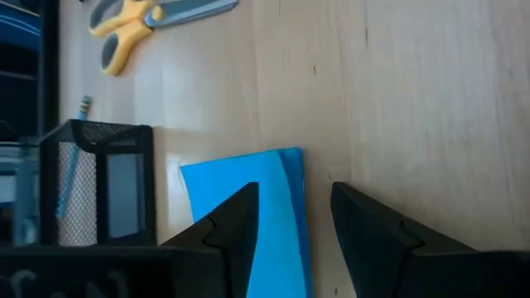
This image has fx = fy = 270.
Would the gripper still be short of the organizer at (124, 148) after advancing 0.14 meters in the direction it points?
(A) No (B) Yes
(A)
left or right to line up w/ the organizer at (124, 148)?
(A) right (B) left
(B)
